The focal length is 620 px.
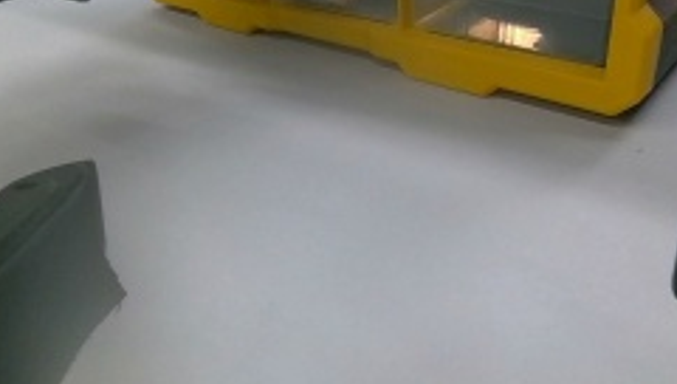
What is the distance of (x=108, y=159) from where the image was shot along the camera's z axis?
1.001ft

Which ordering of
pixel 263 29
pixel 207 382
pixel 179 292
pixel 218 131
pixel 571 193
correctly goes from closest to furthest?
pixel 207 382 → pixel 179 292 → pixel 571 193 → pixel 218 131 → pixel 263 29

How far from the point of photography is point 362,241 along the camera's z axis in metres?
0.237

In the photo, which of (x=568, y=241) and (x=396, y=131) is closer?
(x=568, y=241)

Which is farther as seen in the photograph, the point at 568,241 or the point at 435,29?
the point at 435,29

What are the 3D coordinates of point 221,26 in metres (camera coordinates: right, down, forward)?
(-0.086, -0.122, 0.444)

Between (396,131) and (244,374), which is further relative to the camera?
(396,131)

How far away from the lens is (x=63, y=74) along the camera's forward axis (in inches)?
15.76

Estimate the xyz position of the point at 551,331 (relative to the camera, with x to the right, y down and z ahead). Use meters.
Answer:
(0.066, 0.043, 0.194)

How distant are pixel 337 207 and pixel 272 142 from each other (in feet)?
0.215

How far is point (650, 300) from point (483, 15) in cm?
17.4

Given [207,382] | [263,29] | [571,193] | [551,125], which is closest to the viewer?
[207,382]

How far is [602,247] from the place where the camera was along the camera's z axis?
22.3 centimetres

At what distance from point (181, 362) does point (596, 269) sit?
142 mm

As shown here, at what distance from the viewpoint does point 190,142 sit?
31.2 centimetres

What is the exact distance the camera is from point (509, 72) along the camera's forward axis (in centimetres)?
30.3

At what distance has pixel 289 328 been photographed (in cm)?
20.5

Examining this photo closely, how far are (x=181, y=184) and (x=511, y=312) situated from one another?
0.155 meters

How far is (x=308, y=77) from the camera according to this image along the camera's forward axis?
0.363 m

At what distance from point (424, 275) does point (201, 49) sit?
26.5cm

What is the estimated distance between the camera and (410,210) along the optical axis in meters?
0.250

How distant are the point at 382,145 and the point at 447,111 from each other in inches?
1.79

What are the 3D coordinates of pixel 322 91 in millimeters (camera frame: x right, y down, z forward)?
(-9, -57, 345)
